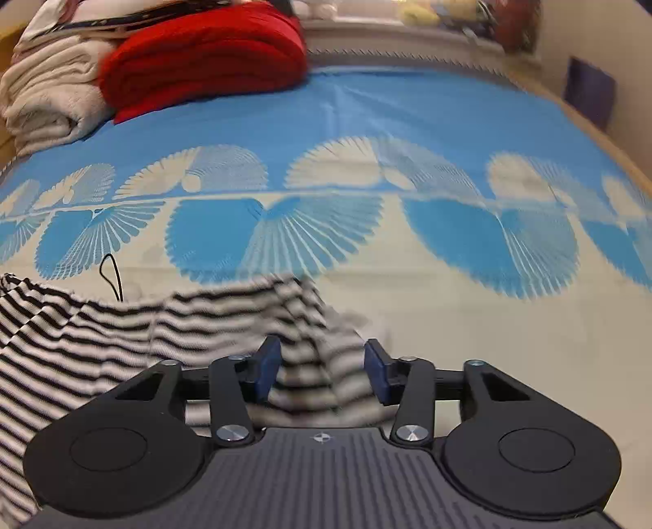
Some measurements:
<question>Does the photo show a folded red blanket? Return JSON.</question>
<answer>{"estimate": true}</answer>
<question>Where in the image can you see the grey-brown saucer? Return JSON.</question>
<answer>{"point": null}</answer>
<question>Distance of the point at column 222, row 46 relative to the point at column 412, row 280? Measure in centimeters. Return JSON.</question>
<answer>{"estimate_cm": 67.2}</answer>
